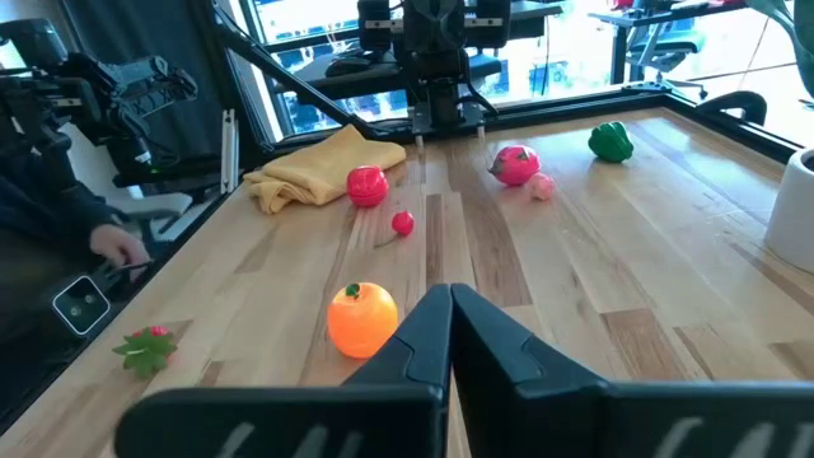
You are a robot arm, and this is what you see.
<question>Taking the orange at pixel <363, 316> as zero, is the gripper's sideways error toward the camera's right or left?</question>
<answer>right</answer>
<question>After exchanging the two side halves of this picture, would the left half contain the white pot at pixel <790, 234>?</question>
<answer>yes</answer>
